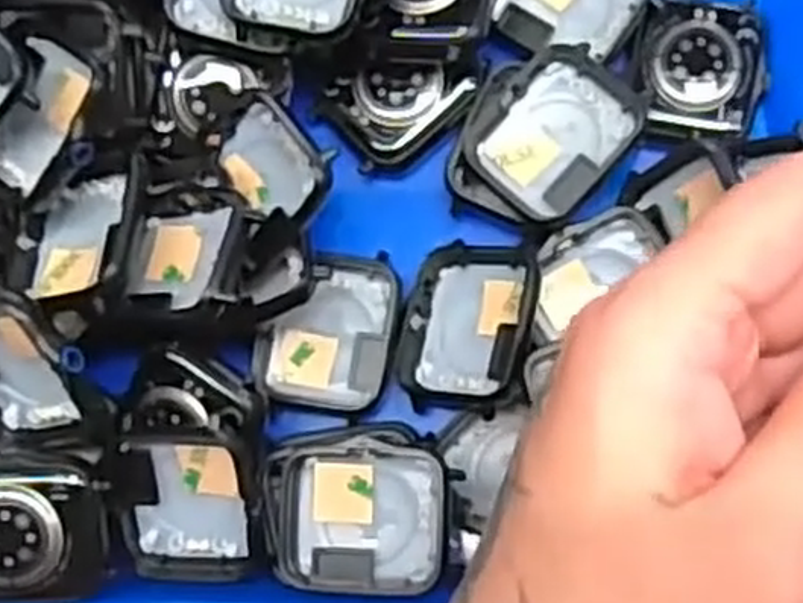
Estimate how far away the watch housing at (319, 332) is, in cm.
30.6
